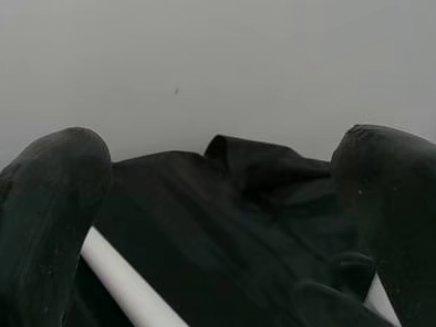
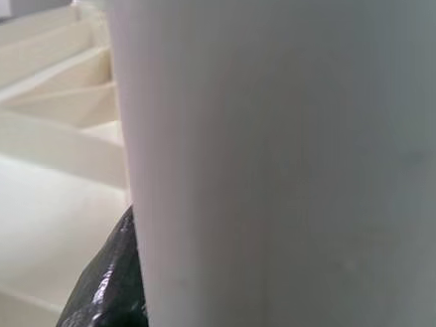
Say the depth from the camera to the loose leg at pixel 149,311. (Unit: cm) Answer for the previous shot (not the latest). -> Approximately 36.5 centimetres.
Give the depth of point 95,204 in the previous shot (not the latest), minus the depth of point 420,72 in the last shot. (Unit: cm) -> 4.5 centimetres.
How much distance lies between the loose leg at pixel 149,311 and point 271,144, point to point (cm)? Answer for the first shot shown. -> Approximately 42.4 centimetres.
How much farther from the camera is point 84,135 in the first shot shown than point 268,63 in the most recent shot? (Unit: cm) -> 4.7 centimetres.
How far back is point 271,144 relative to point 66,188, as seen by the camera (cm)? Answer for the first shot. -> Approximately 66.1 centimetres.
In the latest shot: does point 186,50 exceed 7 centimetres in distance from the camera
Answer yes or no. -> No.
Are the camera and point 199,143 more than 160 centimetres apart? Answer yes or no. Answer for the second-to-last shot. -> No.
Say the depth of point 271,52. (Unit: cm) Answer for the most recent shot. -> Approximately 4.4 centimetres.
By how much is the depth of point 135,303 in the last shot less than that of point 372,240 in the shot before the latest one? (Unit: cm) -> 2.9 centimetres.
